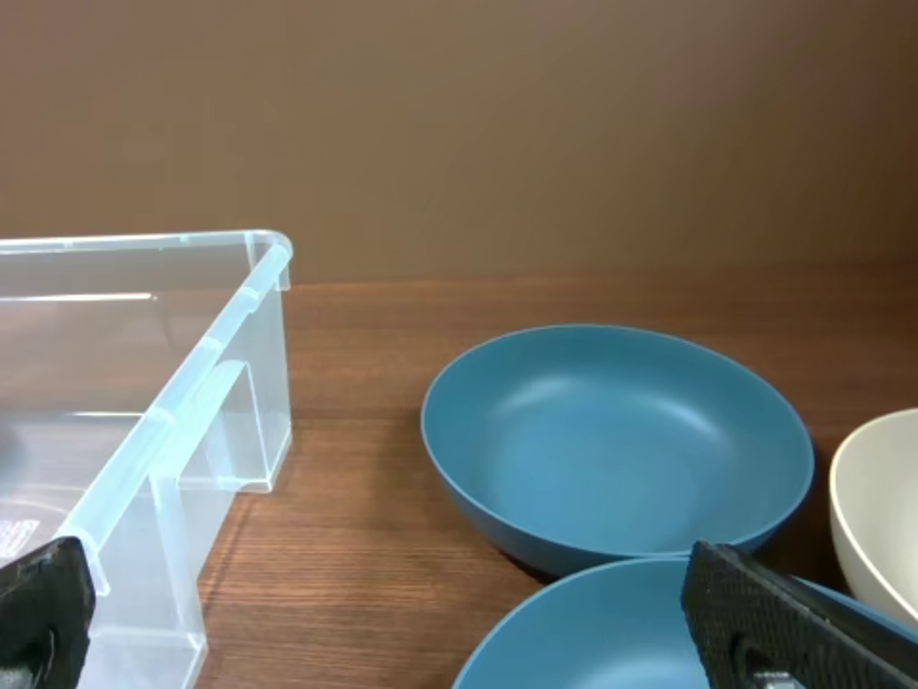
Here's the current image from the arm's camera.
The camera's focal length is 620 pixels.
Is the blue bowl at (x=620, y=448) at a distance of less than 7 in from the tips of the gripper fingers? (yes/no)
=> no
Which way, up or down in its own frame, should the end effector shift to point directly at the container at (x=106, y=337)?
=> down
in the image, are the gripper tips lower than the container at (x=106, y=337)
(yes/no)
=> yes
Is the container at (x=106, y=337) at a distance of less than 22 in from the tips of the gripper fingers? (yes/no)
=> yes
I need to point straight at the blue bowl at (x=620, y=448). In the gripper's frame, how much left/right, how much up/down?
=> 5.2 in to the right; 5.8 in down
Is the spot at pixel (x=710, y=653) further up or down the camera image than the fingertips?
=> down
